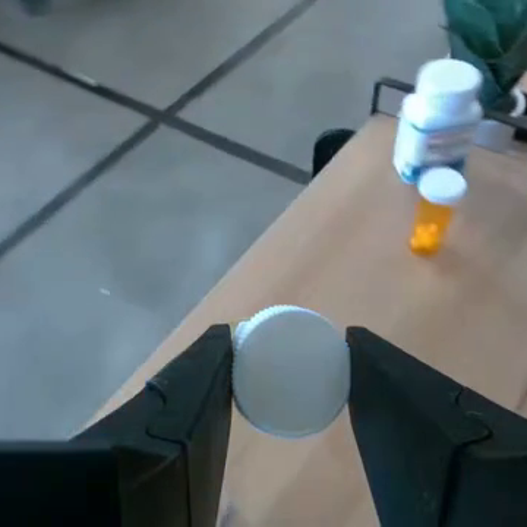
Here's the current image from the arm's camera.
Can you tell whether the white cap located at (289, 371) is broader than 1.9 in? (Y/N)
N.
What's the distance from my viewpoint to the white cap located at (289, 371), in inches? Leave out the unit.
3.6
